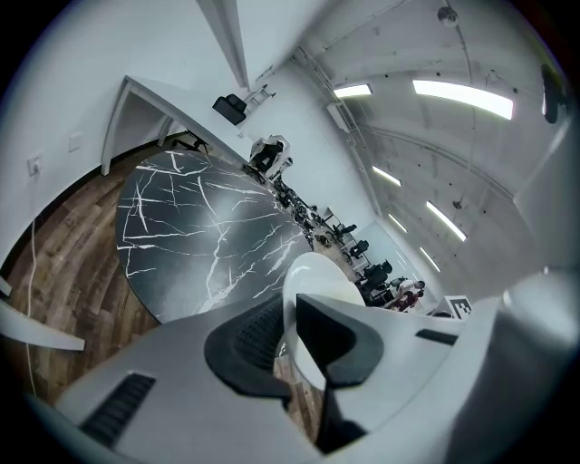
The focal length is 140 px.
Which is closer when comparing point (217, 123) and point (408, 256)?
point (217, 123)

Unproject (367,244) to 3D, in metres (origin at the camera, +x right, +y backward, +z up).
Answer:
(3.033, -4.826, -0.654)

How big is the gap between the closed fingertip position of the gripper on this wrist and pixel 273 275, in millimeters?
281

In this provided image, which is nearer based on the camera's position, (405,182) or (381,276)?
(381,276)

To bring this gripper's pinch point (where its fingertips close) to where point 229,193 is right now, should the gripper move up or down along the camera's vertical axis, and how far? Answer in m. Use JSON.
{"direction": "up", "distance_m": 0.175}

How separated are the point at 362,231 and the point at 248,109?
6664 millimetres

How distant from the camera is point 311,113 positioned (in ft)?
11.022

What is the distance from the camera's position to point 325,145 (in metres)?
4.058

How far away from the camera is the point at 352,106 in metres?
2.952

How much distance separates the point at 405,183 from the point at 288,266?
5.426m

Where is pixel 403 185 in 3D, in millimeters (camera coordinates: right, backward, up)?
(4081, -3898, 1495)

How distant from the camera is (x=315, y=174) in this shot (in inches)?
182.67

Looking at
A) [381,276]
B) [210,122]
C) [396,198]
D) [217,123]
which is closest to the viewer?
[210,122]

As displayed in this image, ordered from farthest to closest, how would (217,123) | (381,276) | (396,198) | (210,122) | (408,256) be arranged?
(396,198), (408,256), (381,276), (217,123), (210,122)

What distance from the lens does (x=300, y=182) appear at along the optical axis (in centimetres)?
471.7

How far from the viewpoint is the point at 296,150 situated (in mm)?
4008

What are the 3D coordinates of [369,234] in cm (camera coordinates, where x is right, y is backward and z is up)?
(380.3, -590.9, -32.9)

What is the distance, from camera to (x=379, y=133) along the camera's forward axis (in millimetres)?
2830

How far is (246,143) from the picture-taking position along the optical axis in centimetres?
108.5

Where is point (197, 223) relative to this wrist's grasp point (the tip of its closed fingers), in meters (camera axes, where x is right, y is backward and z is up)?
(-0.217, -0.167, 0.062)

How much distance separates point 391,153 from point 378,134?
82.0 cm

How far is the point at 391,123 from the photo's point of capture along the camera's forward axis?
2.325 m

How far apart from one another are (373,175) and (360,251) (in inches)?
119.80

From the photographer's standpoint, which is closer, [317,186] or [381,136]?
[381,136]

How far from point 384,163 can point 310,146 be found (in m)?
2.776

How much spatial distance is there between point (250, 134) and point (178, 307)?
4418mm

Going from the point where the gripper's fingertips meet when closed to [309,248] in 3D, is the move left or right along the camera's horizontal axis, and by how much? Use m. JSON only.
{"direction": "right", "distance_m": 0.106}
